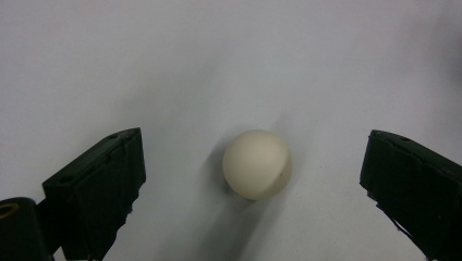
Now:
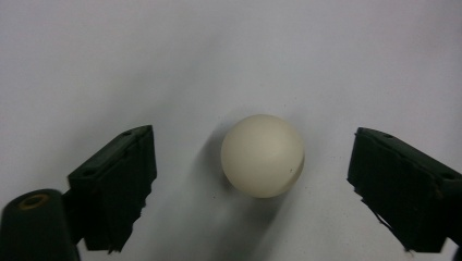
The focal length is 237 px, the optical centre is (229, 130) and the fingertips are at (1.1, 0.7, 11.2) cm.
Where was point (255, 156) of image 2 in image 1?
[250, 163]
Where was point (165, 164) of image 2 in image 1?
[170, 174]
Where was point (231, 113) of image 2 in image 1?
[230, 129]
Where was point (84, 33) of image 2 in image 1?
[100, 59]
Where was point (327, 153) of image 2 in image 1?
[314, 163]
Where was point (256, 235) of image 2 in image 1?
[247, 236]
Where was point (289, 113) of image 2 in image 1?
[280, 129]
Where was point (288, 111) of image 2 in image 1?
[279, 127]
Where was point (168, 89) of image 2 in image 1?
[173, 108]
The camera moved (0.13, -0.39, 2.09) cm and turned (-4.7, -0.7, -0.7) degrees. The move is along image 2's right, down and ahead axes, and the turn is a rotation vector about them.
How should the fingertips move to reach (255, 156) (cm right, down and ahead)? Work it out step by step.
Same point in image 1: (250, 163)
Lens distortion: small
With the camera's turn undone = (250, 163) rotated by (4.7, 0.7, 0.7) degrees = (252, 144)
Disparity in y = 144 - 156 = -12 px
Pixels from centre = 144 - 130 = 14 px
Depth = (focal length · move down - pixels from centre · move ahead) / disparity = (237 · (-0.39) - 14 · 2.09) / (-12) = (-92.43 - 29.26) / (-12) = -121.69 / (-12) = 10.1 cm
Right of the camera = (x - centre x) · depth / focal length = (255 - 229) · 10.1 / 237 = 1.1 cm
Down from the camera = (y - centre y) · depth / focal length = (156 - 130) · 10.1 / 237 = 1.1 cm
From the fingertips = (right, down, depth) - fingertips = (1.1, 1.1, 10.1) - (1.1, 0.7, 11.2) = (0.0, 0.4, -1.1) cm
Between the fingers? yes
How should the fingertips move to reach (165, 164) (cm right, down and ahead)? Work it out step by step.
Same point in image 1: (170, 174)
Lens distortion: small
With the camera's turn undone = (170, 174) rotated by (4.7, 0.7, 0.7) degrees = (173, 153)
Disparity in y = 153 - 164 = -11 px
Pixels from centre = 153 - 130 = 23 px
Depth = (focal length · move down - pixels from centre · move ahead) / disparity = (237 · (-0.39) - 23 · 2.09) / (-11) = (-92.43 - 48.07) / (-11) = -140.5 / (-11) = 12.8 cm
Right of the camera = (x - centre x) · depth / focal length = (165 - 229) · 12.8 / 237 = -3.5 cm
Down from the camera = (y - centre y) · depth / focal length = (164 - 130) · 12.8 / 237 = 1.8 cm
From the fingertips = (right, down, depth) - fingertips = (-3.5, 1.8, 12.8) - (1.1, 0.7, 11.2) = (-4.6, 1.1, 1.6) cm
Between the fingers? maybe
